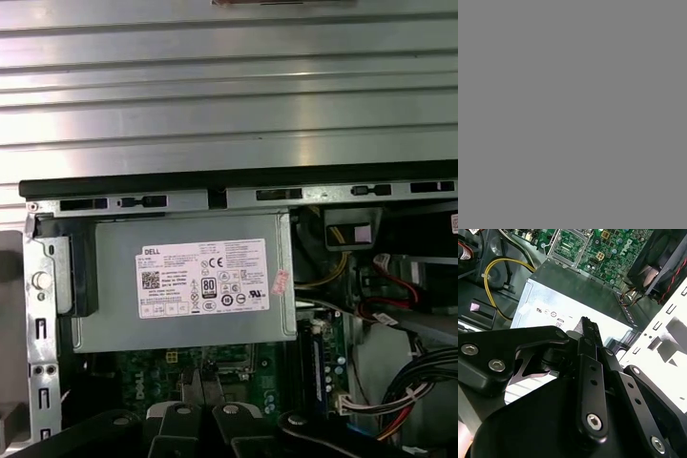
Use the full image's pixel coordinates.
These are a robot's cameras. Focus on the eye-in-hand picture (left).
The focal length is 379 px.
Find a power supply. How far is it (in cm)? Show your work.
Location: (194, 281)
Edges: (178, 214), (185, 345)
Apparent size = √((185 − 178)² + (345 − 214)²) = 131 px
Real size ≈ 7.7 cm
Depth = focal length × real size ÷ apparent size = 379 × 7.7 ÷ 131 = 22.3 cm
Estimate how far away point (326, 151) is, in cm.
39.1
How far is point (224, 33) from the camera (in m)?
0.393
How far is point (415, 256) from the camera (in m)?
0.280
